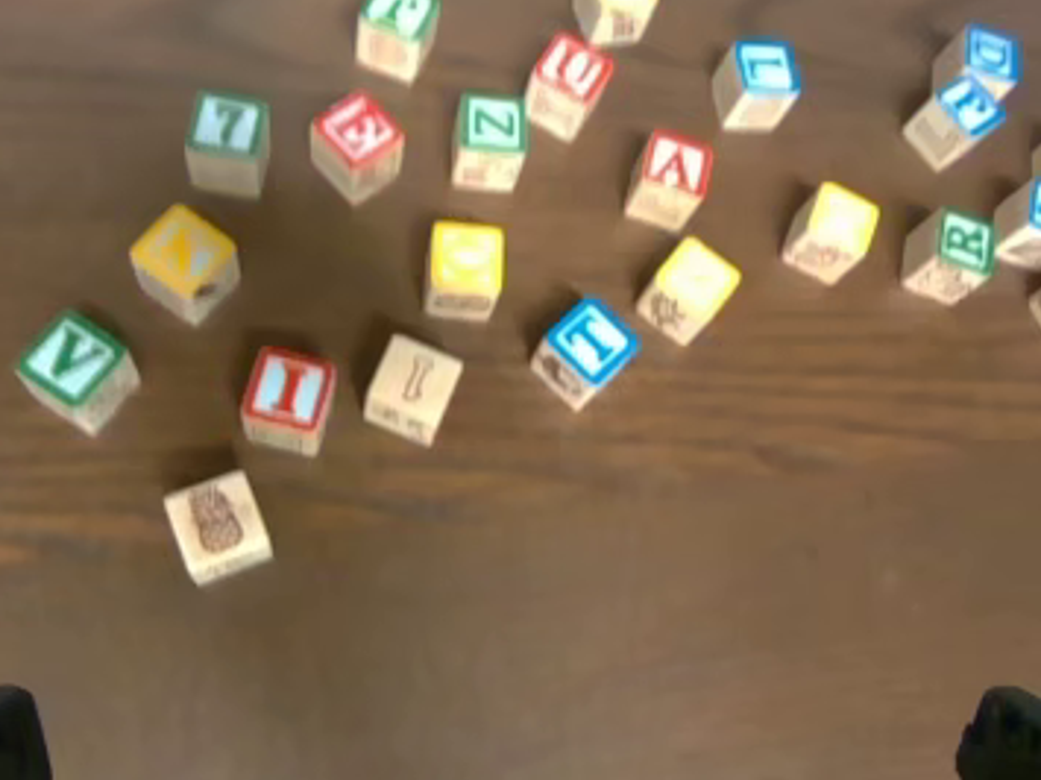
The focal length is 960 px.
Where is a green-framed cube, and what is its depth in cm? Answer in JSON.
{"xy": [74, 370], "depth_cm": 35.3}
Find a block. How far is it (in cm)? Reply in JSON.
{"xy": [696, 282], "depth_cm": 41.5}
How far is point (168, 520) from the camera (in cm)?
37.0
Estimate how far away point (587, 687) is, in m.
0.379
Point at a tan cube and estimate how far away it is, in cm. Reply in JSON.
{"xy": [212, 511], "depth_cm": 34.5}
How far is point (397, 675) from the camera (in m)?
0.367
